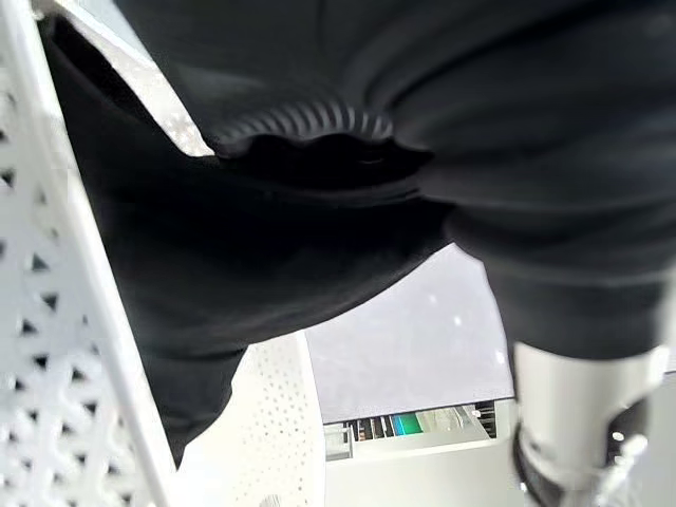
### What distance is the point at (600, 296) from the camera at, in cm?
7.1 centimetres.

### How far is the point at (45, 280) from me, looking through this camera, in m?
0.084 metres.

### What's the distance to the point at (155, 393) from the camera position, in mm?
99 millimetres.

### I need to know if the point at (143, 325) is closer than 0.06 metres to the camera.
Nope.

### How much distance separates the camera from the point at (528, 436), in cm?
10.5 centimetres.

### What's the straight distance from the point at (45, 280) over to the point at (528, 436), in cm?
14.4 centimetres.

